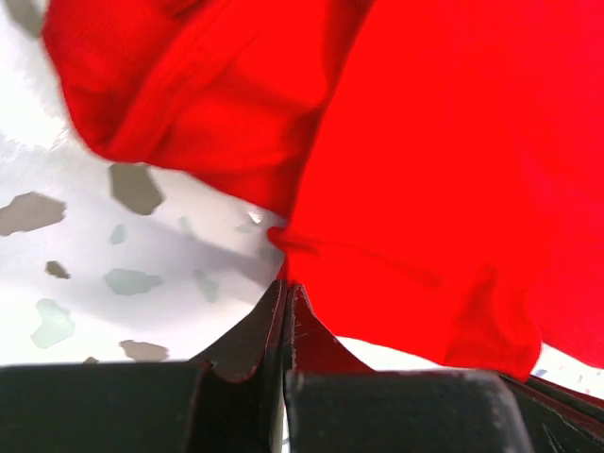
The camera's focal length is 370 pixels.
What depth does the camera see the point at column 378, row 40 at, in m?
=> 0.124
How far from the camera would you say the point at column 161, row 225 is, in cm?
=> 13.8
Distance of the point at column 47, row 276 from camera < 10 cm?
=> No.
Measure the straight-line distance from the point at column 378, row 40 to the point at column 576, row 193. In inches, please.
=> 6.3
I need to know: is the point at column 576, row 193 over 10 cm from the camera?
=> Yes.
